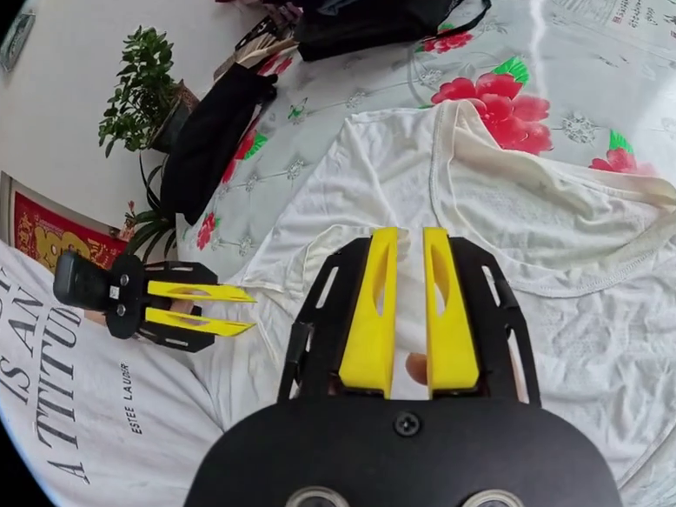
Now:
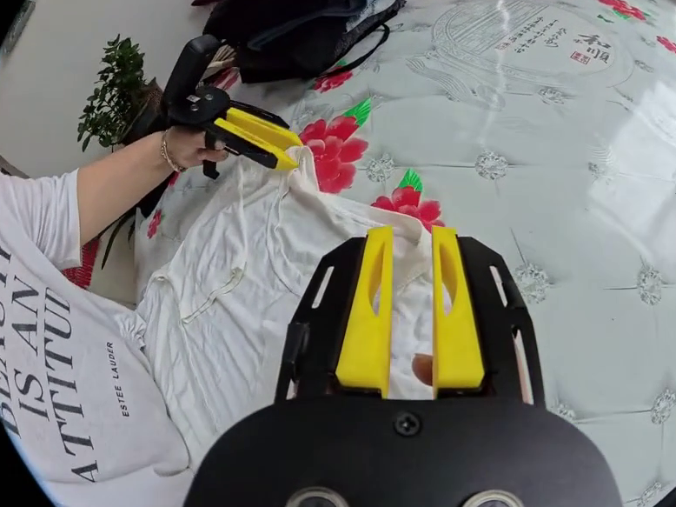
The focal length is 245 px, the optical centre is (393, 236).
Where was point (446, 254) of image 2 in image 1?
moved
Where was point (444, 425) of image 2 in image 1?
on the gripper
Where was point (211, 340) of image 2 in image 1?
hidden
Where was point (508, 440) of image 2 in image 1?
on the gripper
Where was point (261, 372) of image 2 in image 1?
hidden
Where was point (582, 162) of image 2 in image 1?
out of view
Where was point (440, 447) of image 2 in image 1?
on the gripper
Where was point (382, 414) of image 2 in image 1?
on the gripper
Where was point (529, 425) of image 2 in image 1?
on the gripper
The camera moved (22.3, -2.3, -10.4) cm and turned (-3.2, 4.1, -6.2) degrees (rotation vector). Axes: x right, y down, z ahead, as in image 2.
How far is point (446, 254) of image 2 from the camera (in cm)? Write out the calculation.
In image 1: it moved, so can't triangulate
Depth ≈ 10.1 cm
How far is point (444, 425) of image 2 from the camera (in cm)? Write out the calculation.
In image 1: it moves with the camera, so can't triangulate
Depth ≈ 4.4 cm
